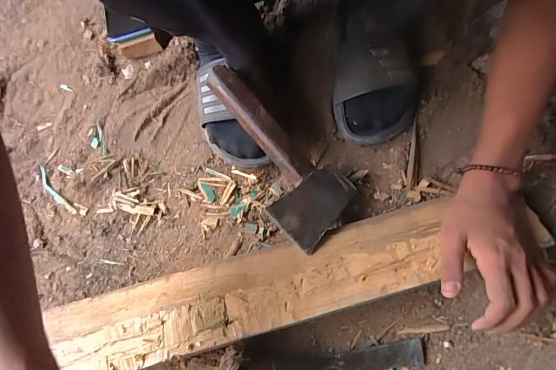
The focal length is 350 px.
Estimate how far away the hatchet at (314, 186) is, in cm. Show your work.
Endpoints: (206, 79), (345, 209)
Real span: about 22.6 cm
Apparent span = sqrt((345 - 206)^2 + (209 - 79)^2) = 190 px
Depth = focal length * real span / apparent span = 350 * 22.6 / 190 = 41.6 cm
